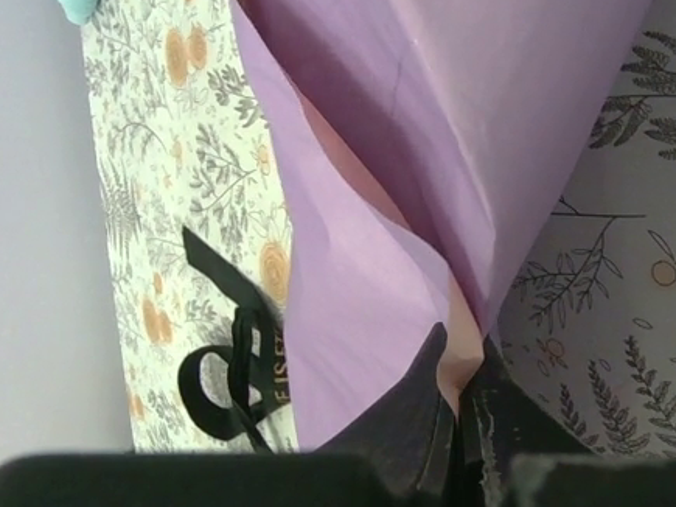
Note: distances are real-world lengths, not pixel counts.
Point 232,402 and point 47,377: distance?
38.3 cm

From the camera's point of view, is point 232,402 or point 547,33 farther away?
point 232,402

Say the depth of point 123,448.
85.4 cm

